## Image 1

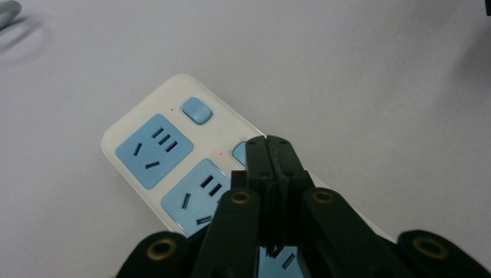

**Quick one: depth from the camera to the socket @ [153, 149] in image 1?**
Around 14.2 centimeters

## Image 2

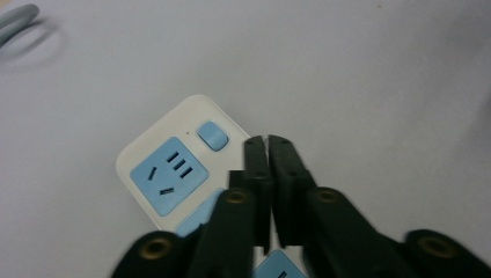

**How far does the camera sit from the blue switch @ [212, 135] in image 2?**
Around 14.7 centimeters

